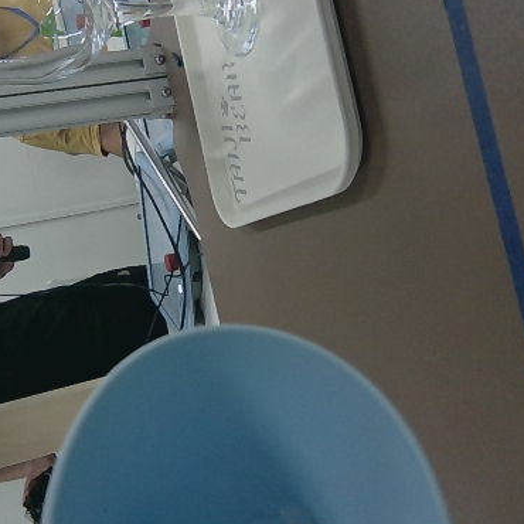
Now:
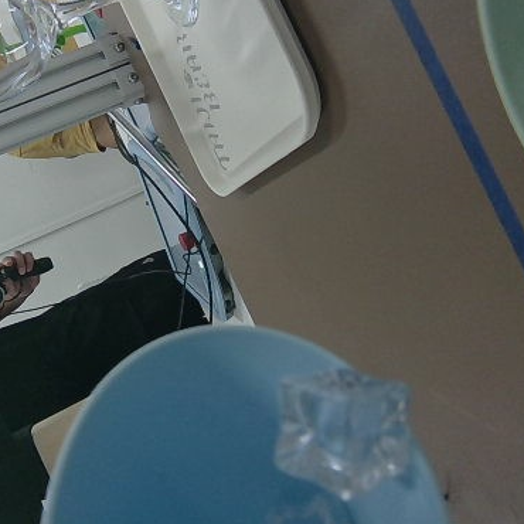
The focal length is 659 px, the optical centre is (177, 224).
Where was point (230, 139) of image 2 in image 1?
[251, 173]
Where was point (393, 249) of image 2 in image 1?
[398, 321]
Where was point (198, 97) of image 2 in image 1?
[230, 126]
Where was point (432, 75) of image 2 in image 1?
[487, 161]
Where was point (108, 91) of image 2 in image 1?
[138, 99]
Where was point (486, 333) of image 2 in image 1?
[477, 425]
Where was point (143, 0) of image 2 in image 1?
[199, 21]
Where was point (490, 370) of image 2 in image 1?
[471, 462]
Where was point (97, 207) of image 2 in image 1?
[84, 208]
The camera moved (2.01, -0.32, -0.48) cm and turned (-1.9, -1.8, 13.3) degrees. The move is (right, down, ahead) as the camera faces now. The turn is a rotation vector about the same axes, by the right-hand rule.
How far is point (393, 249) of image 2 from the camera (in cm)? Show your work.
Same point in image 1: (398, 321)
Lens distortion: small
Corrected for the turn = (398, 321) rotated by (1.9, 1.8, -13.3) degrees = (434, 244)
Disparity in x = 434 - 393 = 41 px
Pixels from centre = 434 - 177 = 257 px
Depth = (focal length * move right - pixels from centre * move ahead) / disparity = (659 * 2.01 - 257 * (-0.48)) / 41 = (1324.59 - (-123.36)) / 41 = 1447.95 / 41 = 35.3 cm
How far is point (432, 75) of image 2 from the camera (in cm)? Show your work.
Same point in image 1: (487, 161)
Lens distortion: small
Corrected for the turn = (487, 161) rotated by (1.9, 1.8, -13.3) degrees = (488, 64)
Disparity in x = 488 - 432 = 56 px
Pixels from centre = 488 - 177 = 311 px
Depth = (focal length * move right - pixels from centre * move ahead) / disparity = (659 * 2.01 - 311 * (-0.48)) / 56 = (1324.59 - (-149.28)) / 56 = 1473.87 / 56 = 26.3 cm
